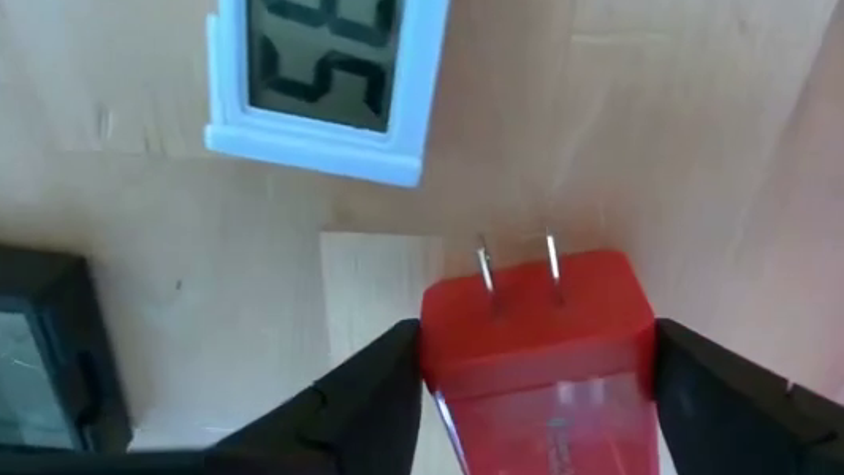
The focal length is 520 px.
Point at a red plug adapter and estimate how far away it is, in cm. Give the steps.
Location: (543, 376)
Edge pixels: (432, 394), (652, 359)
Size in the image = √((652 − 432)² + (394 − 359)²) = 223 px
True size ≈ 4.2 cm
Distance from the camera = focal length × true size ÷ size in the image = 520 × 4.2 ÷ 223 = 9.8 cm
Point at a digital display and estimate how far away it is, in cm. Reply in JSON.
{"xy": [325, 68], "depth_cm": 7.8}
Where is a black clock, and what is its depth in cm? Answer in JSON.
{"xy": [45, 353], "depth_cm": 10.7}
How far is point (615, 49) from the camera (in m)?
0.09
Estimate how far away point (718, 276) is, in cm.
12.1
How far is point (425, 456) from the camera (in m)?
0.15
